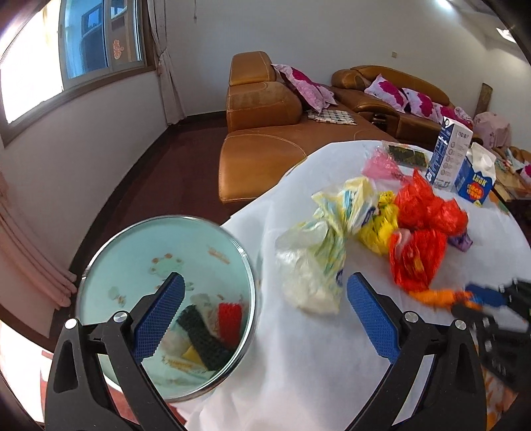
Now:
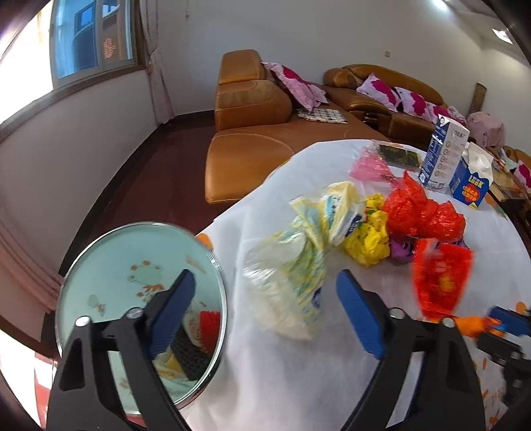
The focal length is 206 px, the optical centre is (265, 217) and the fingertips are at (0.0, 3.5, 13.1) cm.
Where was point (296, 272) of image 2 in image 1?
[321, 255]
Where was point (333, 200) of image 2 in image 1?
[350, 194]
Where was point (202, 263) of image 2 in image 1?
[228, 253]
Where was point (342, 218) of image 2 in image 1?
[358, 209]
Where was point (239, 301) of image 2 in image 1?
[268, 284]
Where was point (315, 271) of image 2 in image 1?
[337, 254]
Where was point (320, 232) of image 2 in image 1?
[339, 221]
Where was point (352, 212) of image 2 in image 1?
[367, 204]
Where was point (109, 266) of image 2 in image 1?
[131, 258]
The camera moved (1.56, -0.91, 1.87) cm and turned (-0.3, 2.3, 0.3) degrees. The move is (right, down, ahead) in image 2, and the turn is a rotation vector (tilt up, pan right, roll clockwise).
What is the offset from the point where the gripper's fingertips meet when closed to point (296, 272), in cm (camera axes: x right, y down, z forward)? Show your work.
Match in image 1: (321, 255)
Lens distortion: small
Without the rotation = (321, 255) rotated by (0.3, -2.3, -0.3) degrees = (312, 253)
Disparity in y = 253 − 272 = -19 px
Pixels from centre = 253 − 217 = 36 px
Depth = (focal length × move down − pixels from centre × move ahead) ÷ disparity = (206 × (-0.91) − 36 × 1.87) ÷ (-19) = (-187.46 − 67.32) ÷ (-19) = -254.78 ÷ (-19) = 13.4 cm
Right of the camera = (x − centre x) × depth ÷ focal length = (296 − 265) × 13.4 ÷ 206 = 2.0 cm
Down from the camera = (y − centre y) × depth ÷ focal length = (272 − 217) × 13.4 ÷ 206 = 3.6 cm
From the fingertips = (right, down, depth) − fingertips = (2.0, 3.6, 13.4) − (0.0, 3.5, 13.1) = (2.0, 0.1, 0.3) cm
Between the fingers? maybe
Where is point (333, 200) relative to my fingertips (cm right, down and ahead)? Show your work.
Match in image 1: (350, 194)
Lens distortion: small
Without the rotation = (350, 194) rotated by (0.3, -2.3, -0.3) degrees = (340, 193)
Disparity in x = 340 − 333 = 7 px, too small to triangulate
Depth ≈ 16.4 cm
Right of the camera ≈ 5.6 cm
Down from the camera ≈ -1.4 cm
From the fingertips = (right, down, depth) − fingertips = (5.6, -1.4, 16.4) − (0.0, 3.5, 13.1) = (5.6, -4.9, 3.3) cm
Between the fingers? no
